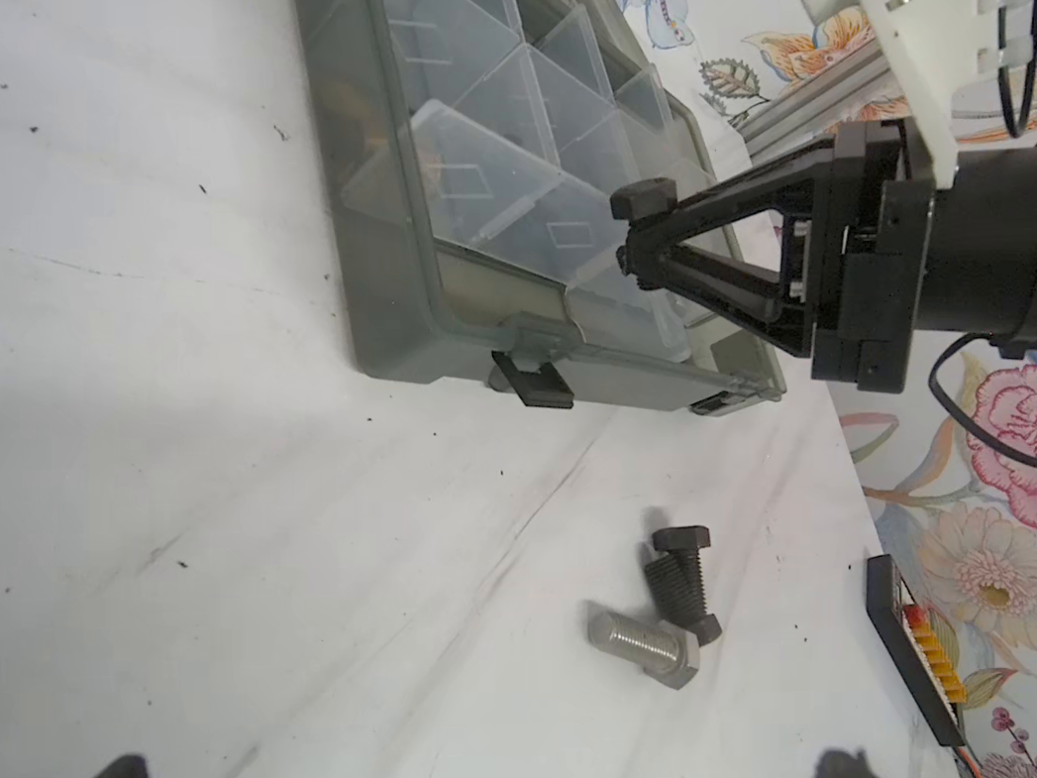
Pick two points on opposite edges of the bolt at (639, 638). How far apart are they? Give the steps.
Physical size: about 5.2 cm
Edges: (593, 613), (697, 669)
Apparent size = sqrt((697 - 593)^2 + (669 - 613)^2) = 118 px
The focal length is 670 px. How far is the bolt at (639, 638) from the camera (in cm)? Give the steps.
Distance from the camera = focal length * physical size / apparent size = 670 * 5.2 / 118 = 29.5 cm
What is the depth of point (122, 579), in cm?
15.7
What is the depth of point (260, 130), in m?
0.234
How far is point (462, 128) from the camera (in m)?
0.217
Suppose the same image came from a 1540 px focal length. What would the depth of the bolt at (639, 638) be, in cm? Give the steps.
Distance from the camera = focal length * physical size / apparent size = 1540 * 5.2 / 118 = 67.9 cm
